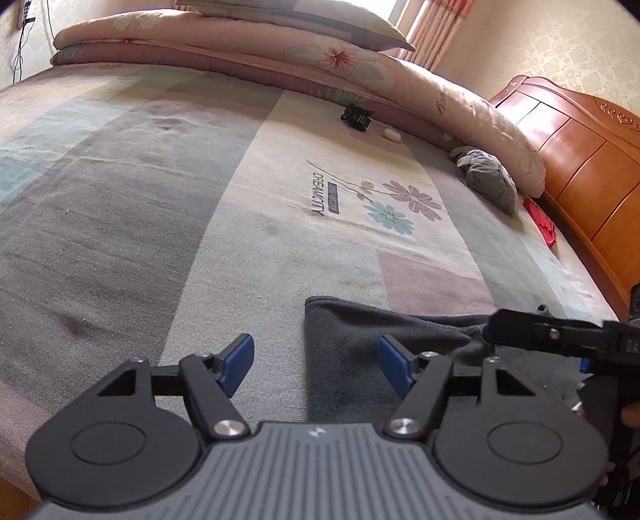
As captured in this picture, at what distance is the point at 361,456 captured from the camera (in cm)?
5.1

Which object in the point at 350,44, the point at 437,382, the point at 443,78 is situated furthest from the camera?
the point at 443,78

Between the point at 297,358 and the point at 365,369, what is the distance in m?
0.047

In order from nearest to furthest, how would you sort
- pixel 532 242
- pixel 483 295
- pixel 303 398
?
pixel 303 398
pixel 483 295
pixel 532 242

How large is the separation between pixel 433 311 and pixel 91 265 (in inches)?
12.26

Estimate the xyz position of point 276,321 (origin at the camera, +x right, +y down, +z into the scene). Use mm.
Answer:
(-29, 38, 213)

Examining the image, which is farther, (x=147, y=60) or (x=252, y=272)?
(x=147, y=60)

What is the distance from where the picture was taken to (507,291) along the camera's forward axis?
36.7cm

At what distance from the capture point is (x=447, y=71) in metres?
1.936

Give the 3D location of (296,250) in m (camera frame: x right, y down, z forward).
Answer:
(-0.019, -0.018, 0.273)

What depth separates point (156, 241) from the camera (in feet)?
0.728

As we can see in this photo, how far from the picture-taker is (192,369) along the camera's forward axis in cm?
8.8

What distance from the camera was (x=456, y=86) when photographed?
828mm

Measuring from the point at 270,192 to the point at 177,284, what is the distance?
0.164 m

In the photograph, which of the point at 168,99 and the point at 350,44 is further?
the point at 350,44

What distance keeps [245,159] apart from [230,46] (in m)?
0.570

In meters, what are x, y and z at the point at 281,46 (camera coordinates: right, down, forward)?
(-0.094, -0.599, 0.631)

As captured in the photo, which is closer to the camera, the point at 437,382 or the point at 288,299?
the point at 437,382

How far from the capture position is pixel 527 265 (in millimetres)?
466

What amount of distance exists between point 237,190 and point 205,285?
13.5 centimetres

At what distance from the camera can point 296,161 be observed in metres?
0.408

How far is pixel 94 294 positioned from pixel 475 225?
555 millimetres

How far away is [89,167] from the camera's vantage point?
0.255 m
